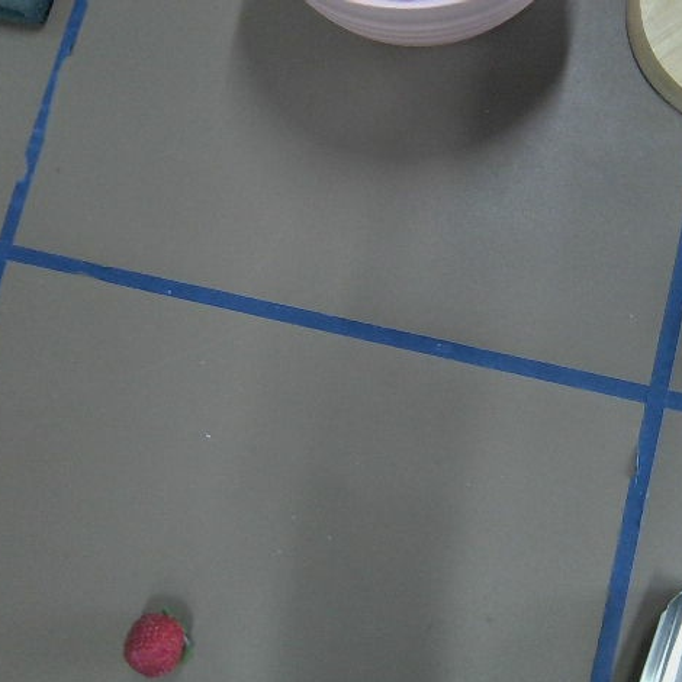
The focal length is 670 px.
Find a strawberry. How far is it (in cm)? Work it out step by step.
Position in the image: (155, 642)
Edges: (132, 627), (179, 662)
Apparent size = √((179 - 132)² + (662 - 627)²) = 59 px
True size ≈ 3.1 cm
Distance = focal length · true size / apparent size = 670 · 3.1 / 59 = 35.2 cm
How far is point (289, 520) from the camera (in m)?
0.378
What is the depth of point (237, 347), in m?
0.394
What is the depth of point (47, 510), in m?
0.391
